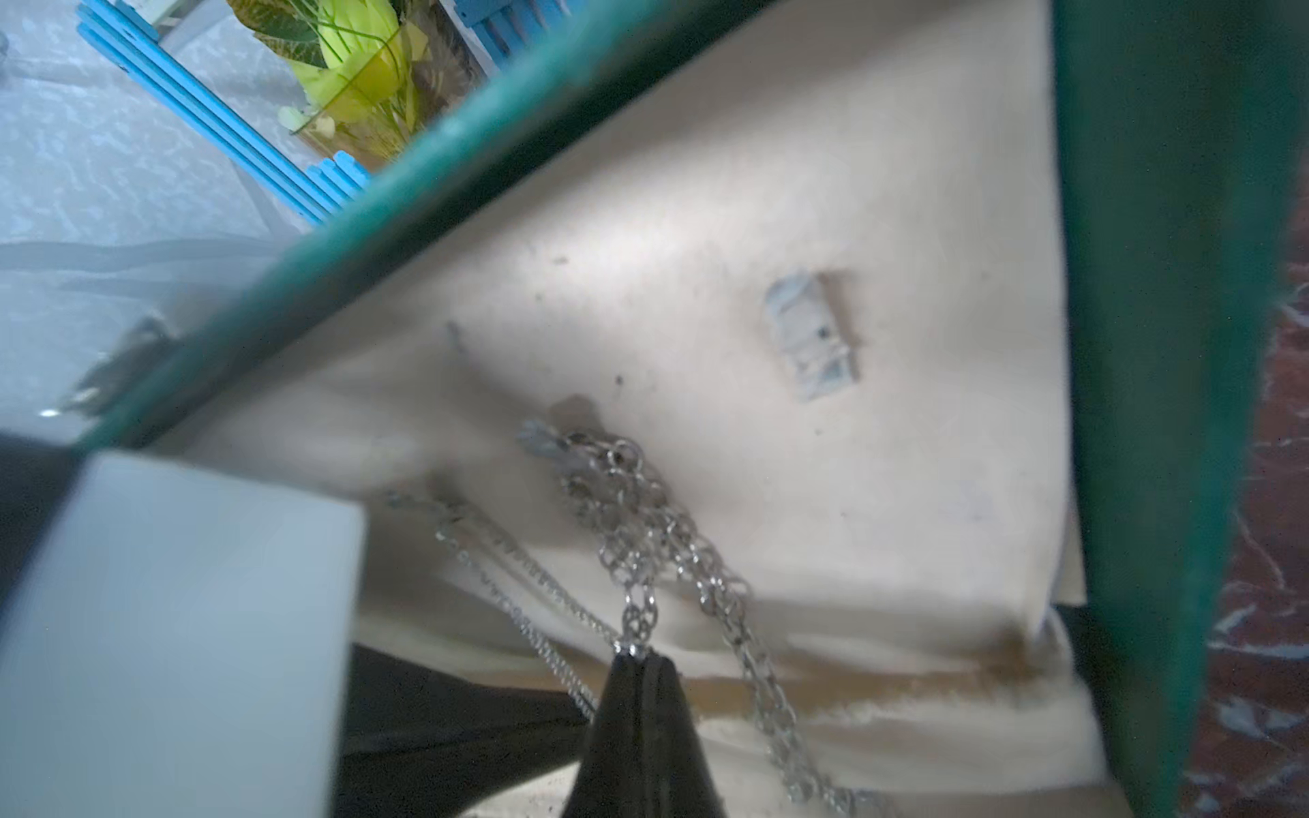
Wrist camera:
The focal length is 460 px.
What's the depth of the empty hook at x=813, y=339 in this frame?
60 mm.
